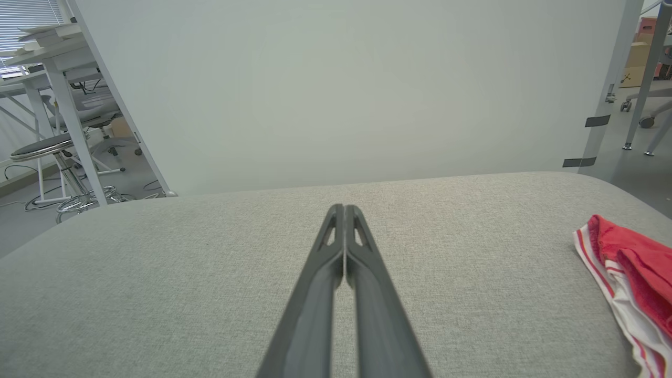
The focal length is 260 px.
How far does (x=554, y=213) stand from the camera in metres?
0.315

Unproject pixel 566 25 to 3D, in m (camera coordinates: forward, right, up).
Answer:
(0.445, 0.423, 0.295)

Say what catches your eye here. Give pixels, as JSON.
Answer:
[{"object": "garment", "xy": [625, 252]}]

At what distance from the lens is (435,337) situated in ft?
0.669

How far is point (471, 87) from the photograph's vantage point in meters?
0.532

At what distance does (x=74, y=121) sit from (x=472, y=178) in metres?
1.427

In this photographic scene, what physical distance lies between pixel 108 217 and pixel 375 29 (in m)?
0.655

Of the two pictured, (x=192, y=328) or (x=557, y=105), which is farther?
(x=557, y=105)

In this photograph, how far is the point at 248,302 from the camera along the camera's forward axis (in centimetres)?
25.8

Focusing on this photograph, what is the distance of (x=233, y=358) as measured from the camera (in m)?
0.212

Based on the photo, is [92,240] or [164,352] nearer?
[164,352]

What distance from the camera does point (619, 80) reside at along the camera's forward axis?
46.9 cm

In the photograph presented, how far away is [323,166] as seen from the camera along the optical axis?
2.294 feet

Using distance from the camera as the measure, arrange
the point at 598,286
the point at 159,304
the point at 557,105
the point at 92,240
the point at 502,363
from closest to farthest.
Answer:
the point at 502,363 < the point at 598,286 < the point at 159,304 < the point at 92,240 < the point at 557,105

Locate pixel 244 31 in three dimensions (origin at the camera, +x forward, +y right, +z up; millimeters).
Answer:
(568, -200, 349)

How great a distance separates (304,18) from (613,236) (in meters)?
0.597

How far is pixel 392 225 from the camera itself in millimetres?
332

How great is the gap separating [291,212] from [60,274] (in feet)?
1.118
